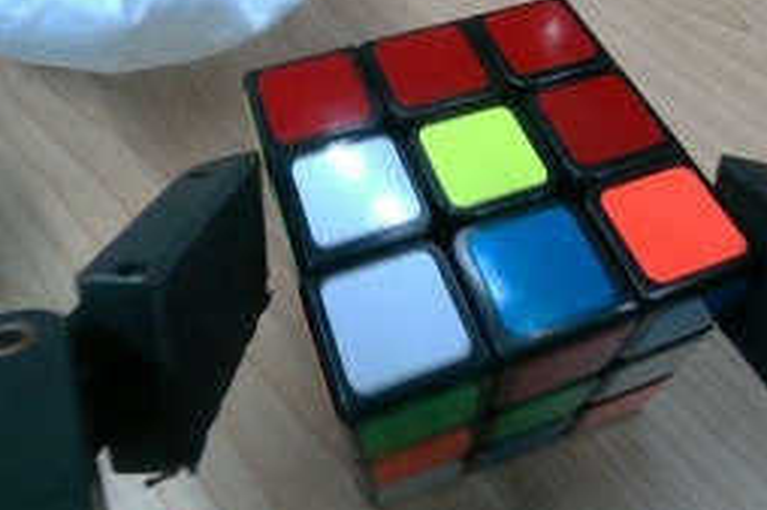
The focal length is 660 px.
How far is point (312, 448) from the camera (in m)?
0.120
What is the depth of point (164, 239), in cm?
7.0
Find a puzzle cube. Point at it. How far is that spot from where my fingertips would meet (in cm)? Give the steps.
Where the fingertips would meet: pixel (470, 206), depth ≈ 11.2 cm
Puzzle cube: pixel (490, 245), depth ≈ 7.4 cm
Ahead = object depth - fingertip depth = 7.4 - 11.2 = -3.8 cm
Right of the fingertips ≈ -0.1 cm
Down from the fingertips ≈ 0.2 cm
Total distance = √(ahead² + right² + down²) = √((-3.8)² + (-0.1)² + 0.2²) = 3.8 cm
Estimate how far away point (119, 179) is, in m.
0.155
